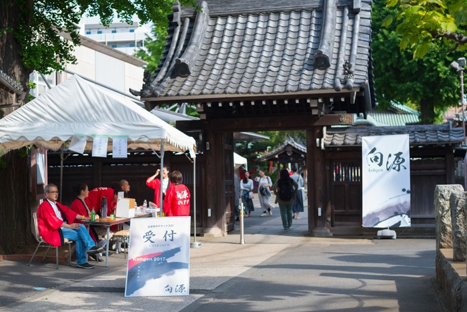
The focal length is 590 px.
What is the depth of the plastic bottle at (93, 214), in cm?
1109.4
